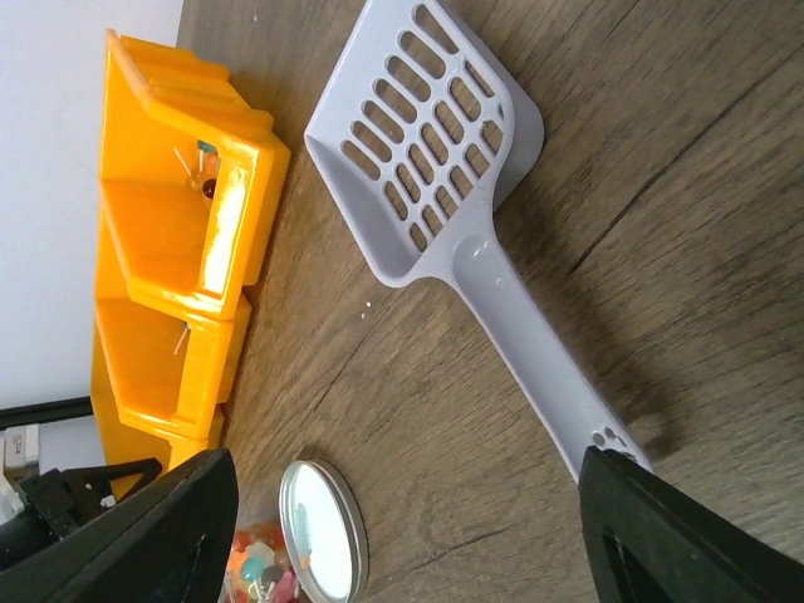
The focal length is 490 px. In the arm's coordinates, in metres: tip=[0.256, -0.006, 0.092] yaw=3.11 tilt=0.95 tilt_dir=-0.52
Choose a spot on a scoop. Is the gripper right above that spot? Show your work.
Scoop: at (422, 135)
Going straight down, the gripper lands at: (583, 421)
Offset right in the image ~ -0.086 m
Offset up in the image ~ 0.098 m
Image right, in the arm's axes = (cos(yaw), sin(yaw)) = (cos(3.11), sin(3.11)) = (-1.000, 0.032)
Image up, in the arm's axes = (-sin(yaw), cos(yaw)) = (-0.032, -1.000)
Move = offset right * image right + offset up * image up = -0.086 * (-1.000, 0.032) + 0.098 * (-0.032, -1.000) = (0.083, -0.101) m
Goal = tip + move = (0.256, -0.006) + (0.083, -0.101) = (0.339, -0.107) m
Length of the move = sqrt(0.083**2 + (-0.101)**2) = 0.131 m
Lined up (within 0.02 m)? 0.131 >= 0.02, so no
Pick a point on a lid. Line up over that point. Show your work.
Lid: at (319, 514)
Going straight down, the gripper lands at: (583, 421)
Offset right in the image ~ -0.182 m
Offset up in the image ~ -0.102 m
Image right, in the arm's axes = (cos(yaw), sin(yaw)) = (cos(3.11), sin(3.11)) = (-1.000, 0.032)
Image up, in the arm's axes = (-sin(yaw), cos(yaw)) = (-0.032, -1.000)
Move = offset right * image right + offset up * image up = -0.182 * (-1.000, 0.032) + (-0.102) * (-0.032, -1.000) = (0.185, 0.096) m
Goal = tip + move = (0.256, -0.006) + (0.185, 0.096) = (0.441, 0.090) m
Length of the move = sqrt(0.185**2 + 0.096**2) = 0.208 m
Lined up before moving (within 0.02 m)? 0.208 >= 0.02, so no
